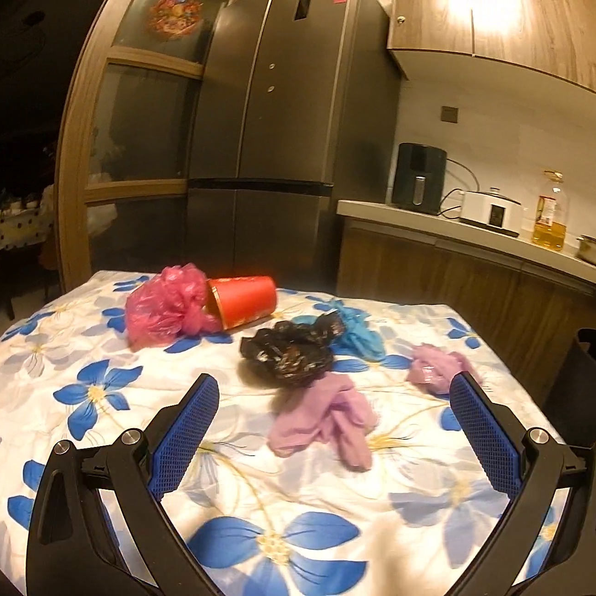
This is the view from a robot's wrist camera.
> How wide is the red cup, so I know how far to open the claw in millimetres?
about 63 millimetres
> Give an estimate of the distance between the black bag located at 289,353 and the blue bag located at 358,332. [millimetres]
about 115 millimetres
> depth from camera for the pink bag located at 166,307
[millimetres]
about 279 millimetres
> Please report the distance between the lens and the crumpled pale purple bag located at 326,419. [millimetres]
about 207 millimetres
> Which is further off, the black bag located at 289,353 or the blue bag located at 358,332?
the blue bag
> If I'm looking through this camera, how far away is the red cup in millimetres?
about 333 millimetres
